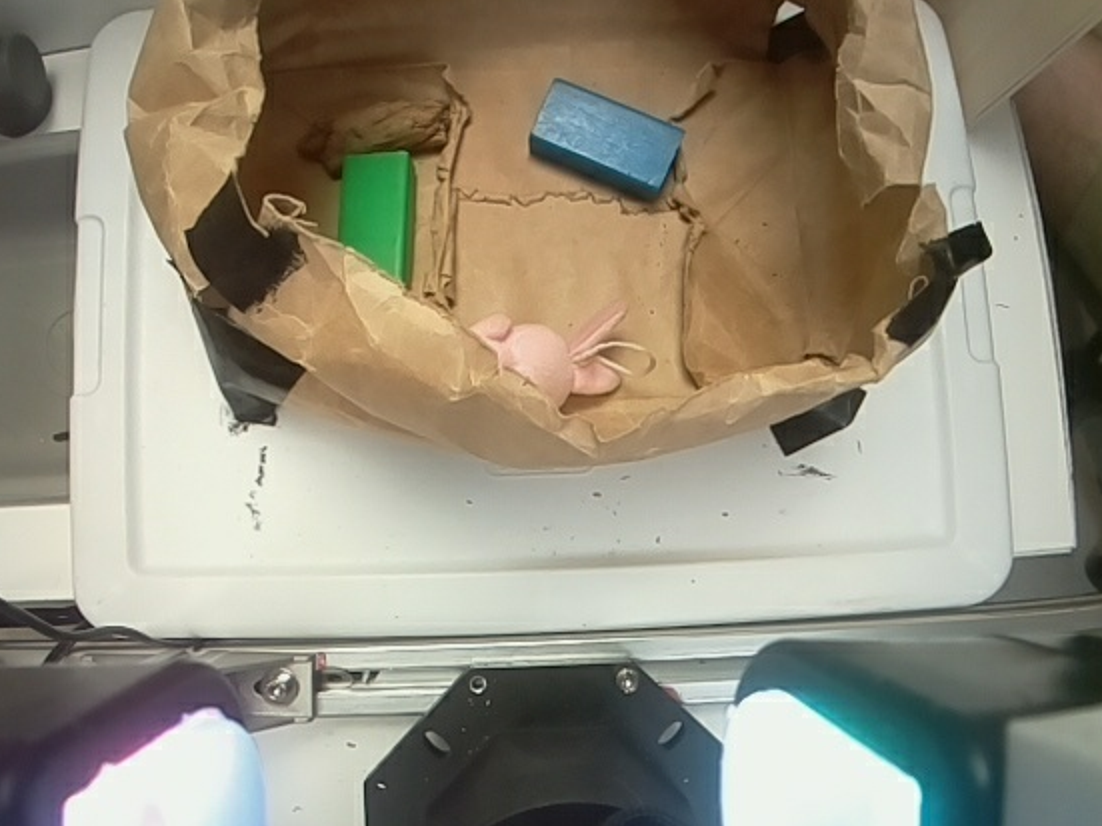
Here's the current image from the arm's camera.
| gripper opening for the blue block at (607, 135) | 3 cm |
| true length of the blue block at (607, 135) | 6 cm |
